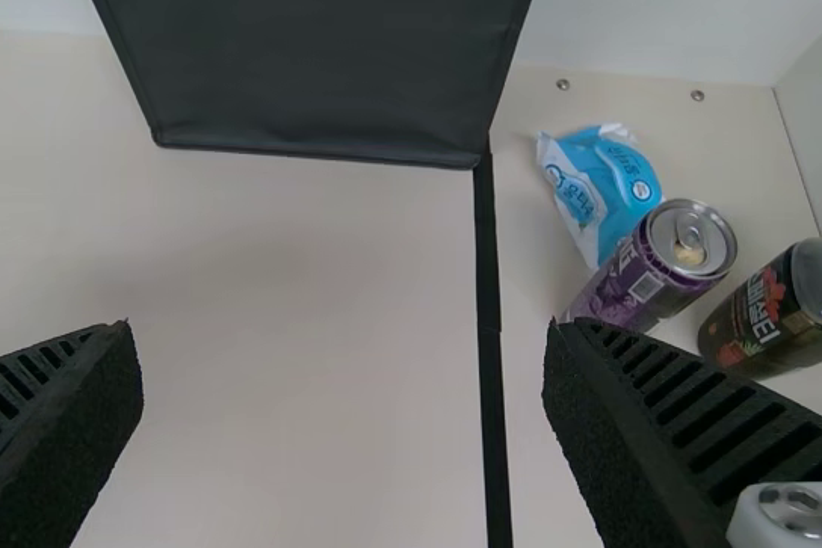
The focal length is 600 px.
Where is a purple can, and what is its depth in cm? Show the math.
Location: (677, 254)
Edge pixels: (618, 244), (682, 308)
Span in pixels = √((682 - 618)² + (308 - 244)²) = 91 px
Real span ≈ 5.4 cm
Depth = focal length · real span / span in pixels = 600 · 5.4 / 91 = 35.6 cm
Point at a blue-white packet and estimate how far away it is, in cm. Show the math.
Location: (603, 181)
Edge pixels: (558, 206), (646, 160)
Span in pixels = √((646 - 558)² + (206 - 160)²) = 99 px
Real span ≈ 7.9 cm
Depth = focal length · real span / span in pixels = 600 · 7.9 / 99 = 47.9 cm
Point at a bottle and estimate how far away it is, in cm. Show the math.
Location: (798, 314)
Edge pixels: (773, 258), (803, 366)
Span in pixels = √((803 - 773)² + (366 - 258)²) = 112 px
Real span ≈ 7.6 cm
Depth = focal length · real span / span in pixels = 600 · 7.6 / 112 = 40.7 cm
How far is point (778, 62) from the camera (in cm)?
58.1
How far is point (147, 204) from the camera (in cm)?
49.3
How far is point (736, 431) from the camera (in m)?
0.077
